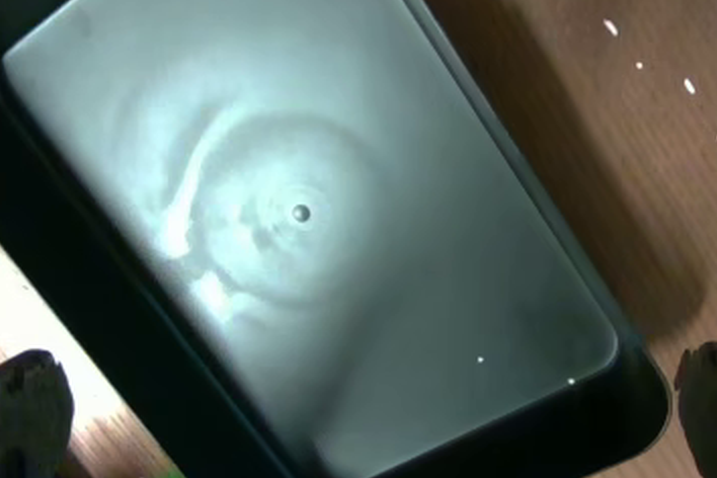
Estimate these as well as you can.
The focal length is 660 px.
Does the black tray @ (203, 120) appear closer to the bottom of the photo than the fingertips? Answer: No.
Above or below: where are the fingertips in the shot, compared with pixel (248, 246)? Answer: Below.
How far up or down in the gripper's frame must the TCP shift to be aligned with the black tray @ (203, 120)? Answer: Down: 3.6 centimeters.
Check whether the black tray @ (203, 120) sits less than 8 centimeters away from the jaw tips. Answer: No.
